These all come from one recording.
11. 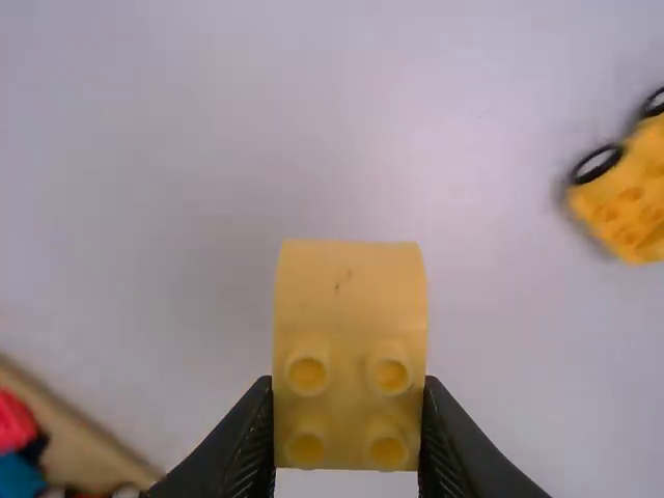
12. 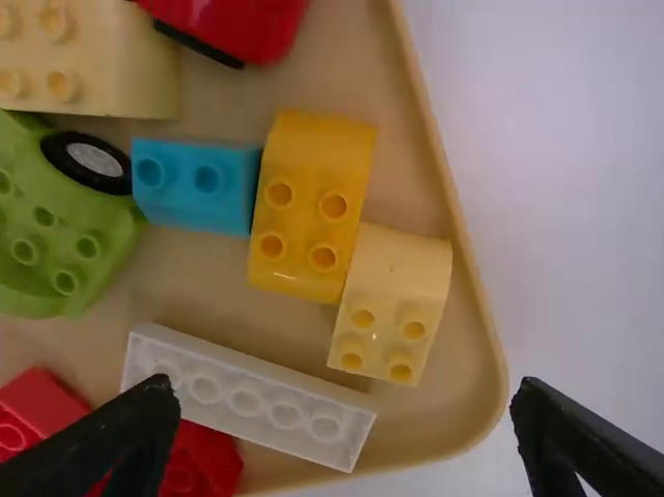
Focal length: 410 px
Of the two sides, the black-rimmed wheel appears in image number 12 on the left.
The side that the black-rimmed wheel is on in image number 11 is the right.
